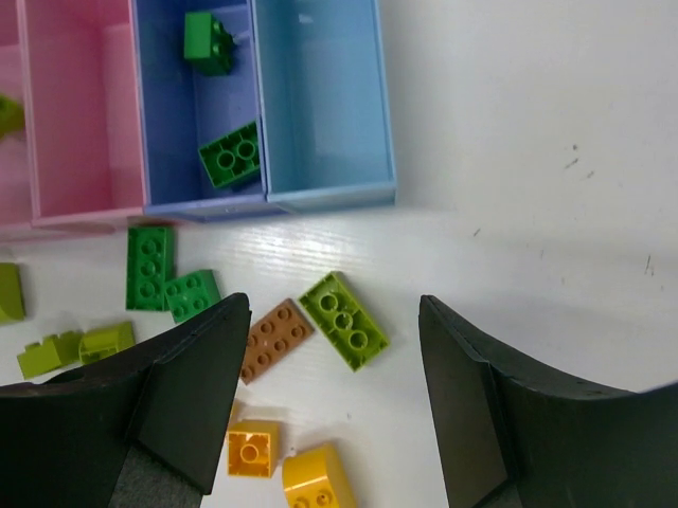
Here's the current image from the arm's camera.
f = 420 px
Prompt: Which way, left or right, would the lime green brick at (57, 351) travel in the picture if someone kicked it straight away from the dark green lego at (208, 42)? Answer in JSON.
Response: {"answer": "left"}

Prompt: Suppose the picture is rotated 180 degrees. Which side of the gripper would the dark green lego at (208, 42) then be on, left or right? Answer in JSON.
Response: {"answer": "right"}

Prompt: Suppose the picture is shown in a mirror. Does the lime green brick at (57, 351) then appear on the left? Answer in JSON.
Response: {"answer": "no"}

